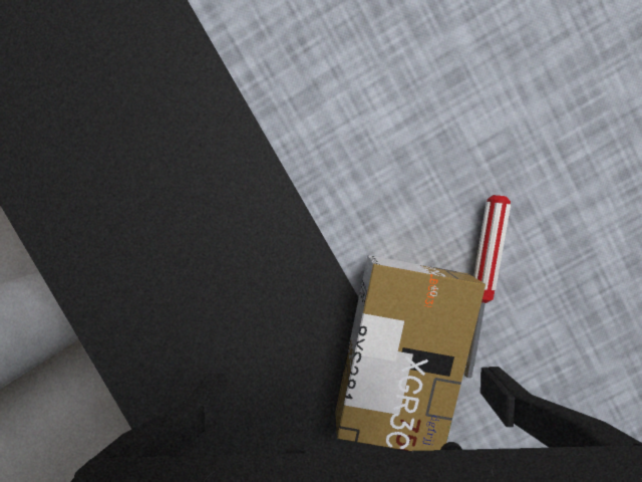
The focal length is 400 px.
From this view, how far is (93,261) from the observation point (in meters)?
0.284

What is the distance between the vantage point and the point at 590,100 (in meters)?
0.268

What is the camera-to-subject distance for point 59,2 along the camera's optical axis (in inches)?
10.25

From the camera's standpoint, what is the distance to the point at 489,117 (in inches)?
10.61

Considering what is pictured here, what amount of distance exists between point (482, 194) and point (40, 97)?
30.4cm

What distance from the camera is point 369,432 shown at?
0.871 feet

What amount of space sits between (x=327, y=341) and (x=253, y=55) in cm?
20.2

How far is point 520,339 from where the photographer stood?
0.954 feet

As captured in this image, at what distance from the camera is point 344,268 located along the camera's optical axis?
11.17 inches

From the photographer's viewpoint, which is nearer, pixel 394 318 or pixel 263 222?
pixel 394 318

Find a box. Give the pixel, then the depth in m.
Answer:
[406, 354], 0.258 m

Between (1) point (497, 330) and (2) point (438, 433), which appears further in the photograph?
(1) point (497, 330)

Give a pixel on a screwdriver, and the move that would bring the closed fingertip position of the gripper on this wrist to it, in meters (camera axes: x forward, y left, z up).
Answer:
(489, 262), offset (0.120, -0.100, 0.037)

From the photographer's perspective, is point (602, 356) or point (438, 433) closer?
point (438, 433)

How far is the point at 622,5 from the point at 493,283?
0.197 m

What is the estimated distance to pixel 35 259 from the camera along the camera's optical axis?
284mm

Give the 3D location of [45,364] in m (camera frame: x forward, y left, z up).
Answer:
(0.545, 0.372, -0.166)

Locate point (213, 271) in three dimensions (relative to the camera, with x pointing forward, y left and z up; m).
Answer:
(0.285, 0.076, -0.022)

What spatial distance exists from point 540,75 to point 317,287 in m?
0.205
